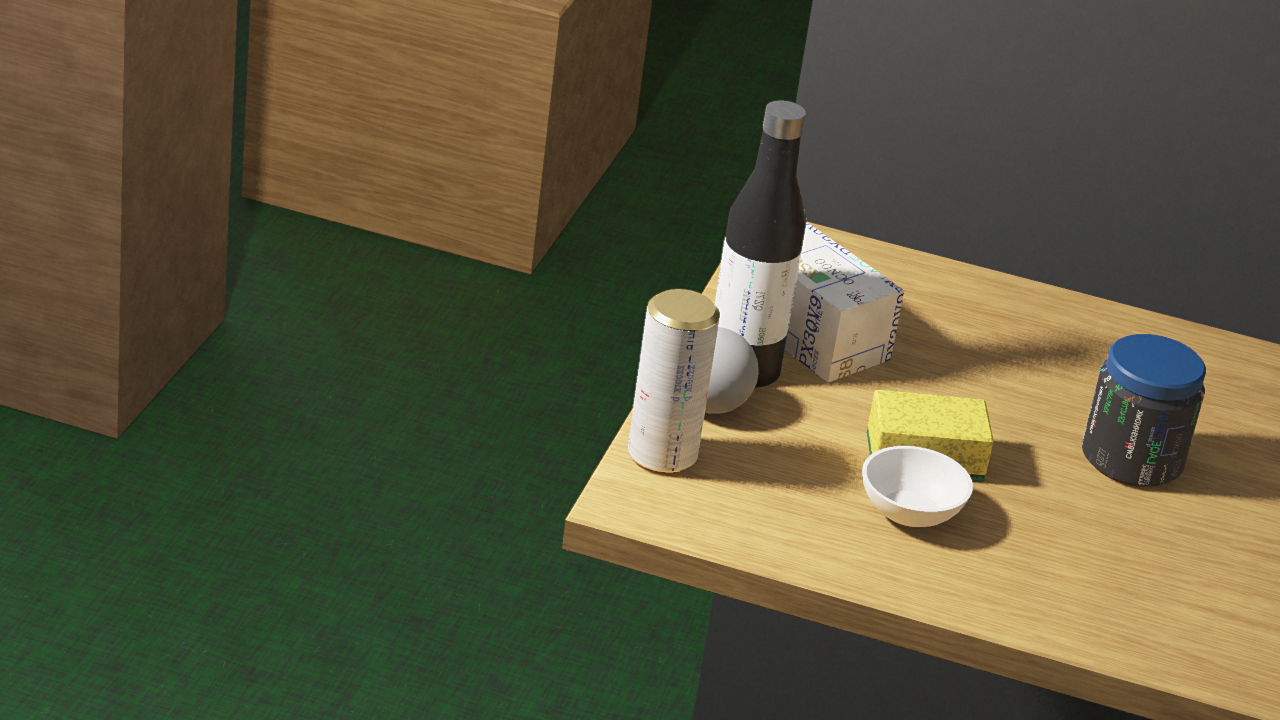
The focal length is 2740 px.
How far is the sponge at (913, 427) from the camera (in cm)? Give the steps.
Real size ≈ 9.4 cm
Edges: (869, 418), (992, 443)
Size in pixels = √((992 - 869)² + (443 - 418)²) = 126 px
Distance = focal length × real size / size in pixels = 2740 × 9.4 / 126 = 204.4 cm
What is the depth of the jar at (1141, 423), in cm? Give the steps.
Real size ≈ 11.6 cm
Edges: (1127, 483), (1163, 336)
Size in pixels = √((1163 - 1127)² + (483 - 336)²) = 151 px
Distance = focal length × real size / size in pixels = 2740 × 11.6 / 151 = 210.5 cm
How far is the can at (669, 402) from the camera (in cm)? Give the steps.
Real size ≈ 14.0 cm
Edges: (660, 472), (686, 290)
Size in pixels = √((686 - 660)² + (472 - 290)²) = 184 px
Distance = focal length × real size / size in pixels = 2740 × 14.0 / 184 = 208.5 cm
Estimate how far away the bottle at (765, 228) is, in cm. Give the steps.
Real size ≈ 19.5 cm
Edges: (747, 341), (787, 101)
Size in pixels = √((787 - 747)² + (341 - 101)²) = 243 px
Distance = focal length × real size / size in pixels = 2740 × 19.5 / 243 = 219.9 cm
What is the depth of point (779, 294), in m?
2.113
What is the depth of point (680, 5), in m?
4.925
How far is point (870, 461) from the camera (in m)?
2.036
